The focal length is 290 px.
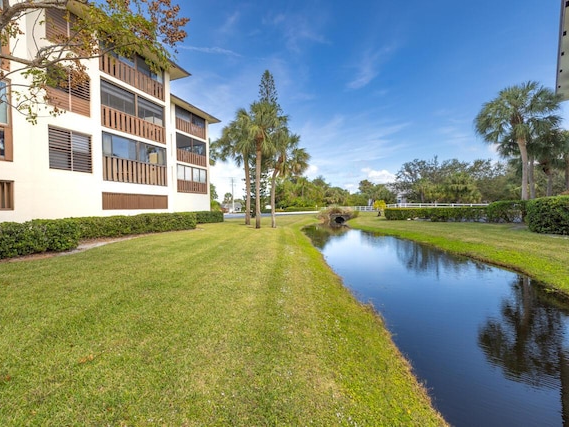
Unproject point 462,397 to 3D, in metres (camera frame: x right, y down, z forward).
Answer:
(2.38, 2.46, 4.00)

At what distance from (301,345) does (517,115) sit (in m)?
30.2

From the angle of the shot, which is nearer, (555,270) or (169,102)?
(555,270)

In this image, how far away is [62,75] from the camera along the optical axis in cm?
610

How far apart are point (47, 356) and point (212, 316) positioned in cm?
223

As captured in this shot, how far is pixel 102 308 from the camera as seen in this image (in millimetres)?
4964

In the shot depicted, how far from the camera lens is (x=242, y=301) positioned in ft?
19.0

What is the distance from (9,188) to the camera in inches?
423

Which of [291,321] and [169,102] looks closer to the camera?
[291,321]

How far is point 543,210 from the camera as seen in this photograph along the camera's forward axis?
52.1ft

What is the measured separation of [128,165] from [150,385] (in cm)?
1703

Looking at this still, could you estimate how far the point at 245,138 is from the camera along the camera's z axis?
20.6 metres

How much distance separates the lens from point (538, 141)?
2583 centimetres

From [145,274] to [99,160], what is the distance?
36.1ft

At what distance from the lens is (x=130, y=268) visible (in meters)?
7.76

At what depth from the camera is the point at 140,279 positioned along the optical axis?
6806mm

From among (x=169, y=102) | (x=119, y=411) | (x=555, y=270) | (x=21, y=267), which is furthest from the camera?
(x=169, y=102)

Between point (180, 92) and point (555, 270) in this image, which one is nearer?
point (555, 270)

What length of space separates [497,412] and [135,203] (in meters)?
18.5

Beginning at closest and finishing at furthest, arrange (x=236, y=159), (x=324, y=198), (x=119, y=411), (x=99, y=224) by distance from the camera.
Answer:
(x=119, y=411) → (x=99, y=224) → (x=236, y=159) → (x=324, y=198)

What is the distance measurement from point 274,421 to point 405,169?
7916 centimetres

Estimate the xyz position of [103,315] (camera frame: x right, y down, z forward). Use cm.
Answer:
(-300, 169, 469)

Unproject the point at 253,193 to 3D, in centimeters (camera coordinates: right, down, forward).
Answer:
(-645, -413, 5953)
